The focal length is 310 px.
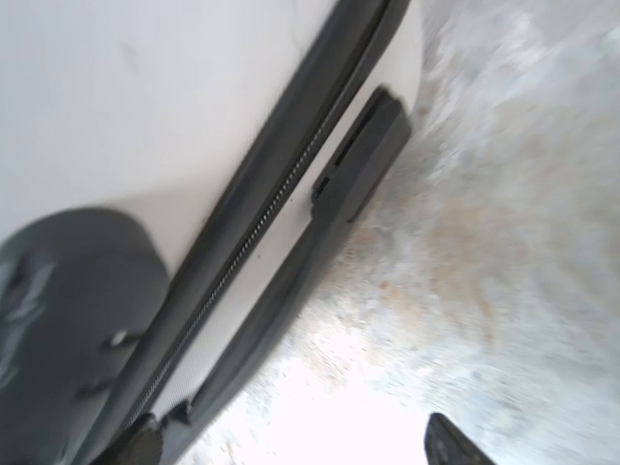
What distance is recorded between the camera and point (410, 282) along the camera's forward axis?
17.7 centimetres

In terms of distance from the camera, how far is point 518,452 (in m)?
0.14

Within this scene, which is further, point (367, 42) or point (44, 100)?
point (367, 42)

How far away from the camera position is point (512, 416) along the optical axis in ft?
0.49

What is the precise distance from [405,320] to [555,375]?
66 mm

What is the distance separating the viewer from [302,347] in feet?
0.66

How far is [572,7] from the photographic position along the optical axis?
0.534 feet

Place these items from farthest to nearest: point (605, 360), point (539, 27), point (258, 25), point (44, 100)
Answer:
1. point (539, 27)
2. point (605, 360)
3. point (258, 25)
4. point (44, 100)

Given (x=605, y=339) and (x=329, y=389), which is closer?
(x=605, y=339)

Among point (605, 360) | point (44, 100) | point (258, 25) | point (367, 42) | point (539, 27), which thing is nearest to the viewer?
point (44, 100)

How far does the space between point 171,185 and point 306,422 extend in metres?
0.18

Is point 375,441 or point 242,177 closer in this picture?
point 242,177

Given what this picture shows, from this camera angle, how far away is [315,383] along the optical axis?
19.4 cm

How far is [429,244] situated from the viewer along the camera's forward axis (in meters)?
0.17

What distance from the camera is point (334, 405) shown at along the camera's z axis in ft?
0.61

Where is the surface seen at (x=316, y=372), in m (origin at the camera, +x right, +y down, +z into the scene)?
(0.003, 0.085, 0.194)

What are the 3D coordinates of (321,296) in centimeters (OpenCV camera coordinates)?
(0.6, 4.0, 20.0)

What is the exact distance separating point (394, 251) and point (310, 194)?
88 mm

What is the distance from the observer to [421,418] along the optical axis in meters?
0.16

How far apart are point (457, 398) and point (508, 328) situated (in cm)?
4.1

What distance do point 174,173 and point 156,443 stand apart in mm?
77

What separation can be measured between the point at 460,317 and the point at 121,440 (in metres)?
0.15

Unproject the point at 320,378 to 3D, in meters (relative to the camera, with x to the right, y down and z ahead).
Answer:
(0.006, 0.088, 0.192)
